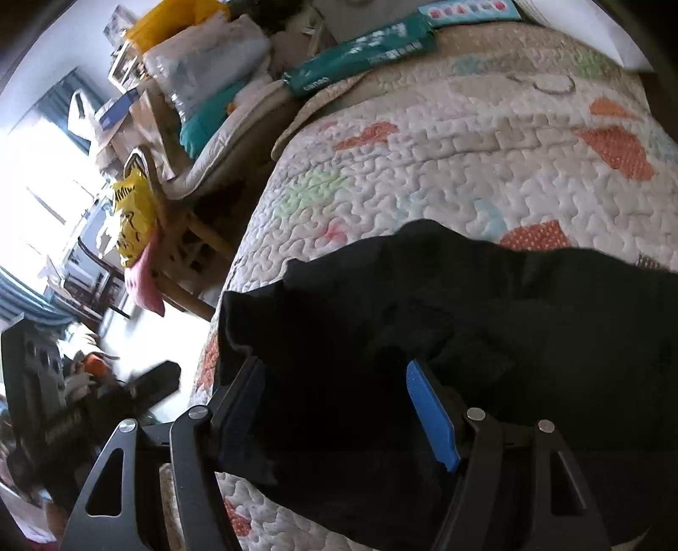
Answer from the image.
does the camera sit more than 300 mm from the spot at (479, 139)
Answer yes or no.
No
From this vantage point, how far off is the spot at (317, 86)? (Unit: mm)
Looks like 410 mm.
Checking: how far is the spot at (367, 232) from my camera right now? (Unit: mm)
Its depth is about 233 mm.
